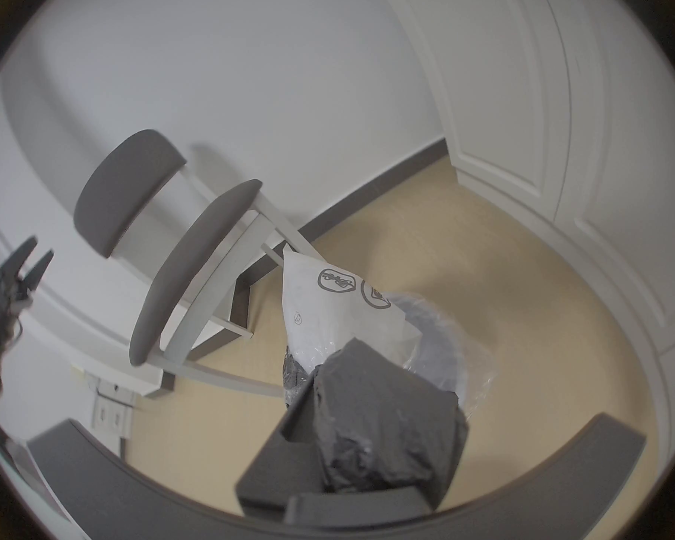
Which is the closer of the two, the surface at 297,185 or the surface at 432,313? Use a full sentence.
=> Comparing the surface at 297,185 with the surface at 432,313, the nearer to the camera is the surface at 432,313.
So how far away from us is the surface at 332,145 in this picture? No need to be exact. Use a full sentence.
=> The camera is separated from the surface at 332,145 by 25 inches.
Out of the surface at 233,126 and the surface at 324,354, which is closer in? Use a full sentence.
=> Of the surface at 233,126 and the surface at 324,354, the camera is closer to the surface at 324,354.
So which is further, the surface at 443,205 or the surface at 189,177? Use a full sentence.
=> Of the surface at 443,205 and the surface at 189,177, the more distant from the viewpoint is the surface at 443,205.
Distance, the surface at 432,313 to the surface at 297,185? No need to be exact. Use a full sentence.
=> The distance from the surface at 432,313 to the surface at 297,185 is 27 inches.
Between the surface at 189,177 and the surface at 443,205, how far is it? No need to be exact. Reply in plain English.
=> Straight-line distance, the surface at 443,205 to the surface at 189,177: 34 inches.
